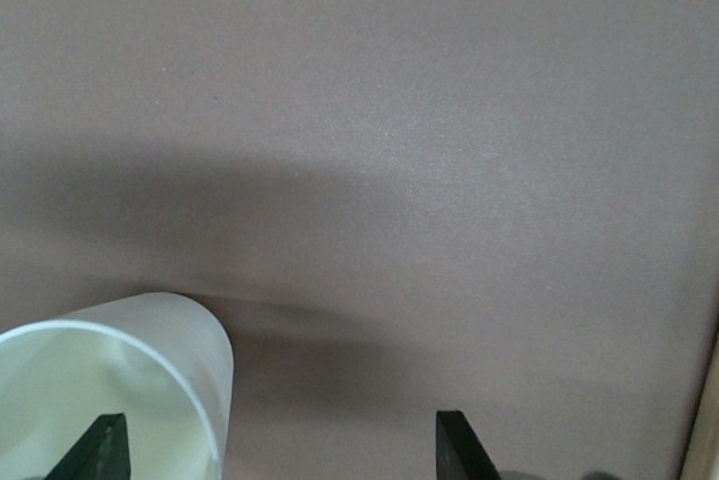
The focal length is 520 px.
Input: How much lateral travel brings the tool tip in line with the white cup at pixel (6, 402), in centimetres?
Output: Left: 8.2 centimetres.
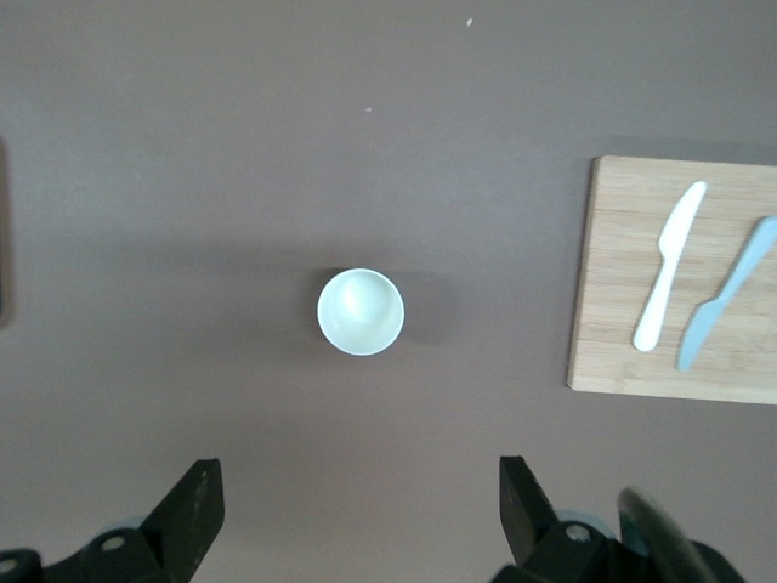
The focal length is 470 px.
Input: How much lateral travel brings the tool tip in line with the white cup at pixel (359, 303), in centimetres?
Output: Left: 1.8 centimetres.
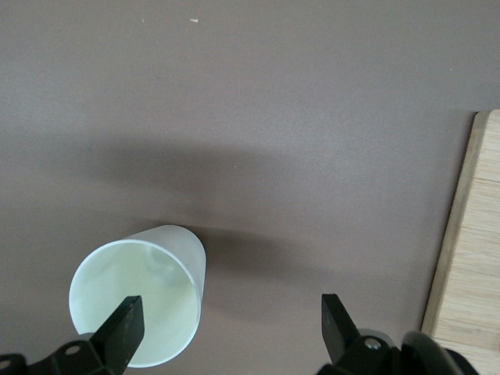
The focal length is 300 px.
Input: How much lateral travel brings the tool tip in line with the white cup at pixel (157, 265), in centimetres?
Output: Left: 6.6 centimetres.
